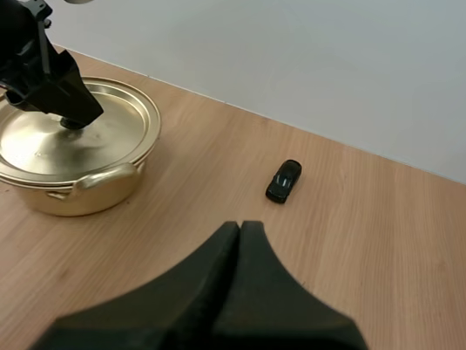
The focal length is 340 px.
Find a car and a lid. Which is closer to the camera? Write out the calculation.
Car: at (287, 175), depth ≈ 42.7 cm
Lid: at (43, 154), depth ≈ 30.8 cm
Compare the depths: 30.8 < 42.7
Answer: lid
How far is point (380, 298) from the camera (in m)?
0.350
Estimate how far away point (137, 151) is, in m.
0.335
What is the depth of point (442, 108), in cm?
45.7
